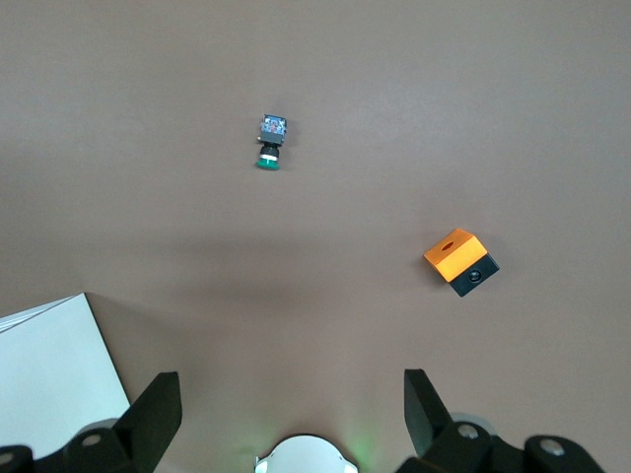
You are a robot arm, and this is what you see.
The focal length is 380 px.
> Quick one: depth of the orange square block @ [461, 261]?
55.2 cm.
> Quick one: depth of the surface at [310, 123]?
59.8 cm.
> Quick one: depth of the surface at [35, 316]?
54.5 cm.
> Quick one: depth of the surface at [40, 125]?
61.3 cm.
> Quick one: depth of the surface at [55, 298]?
66.7 cm.
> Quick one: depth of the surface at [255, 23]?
57.3 cm.
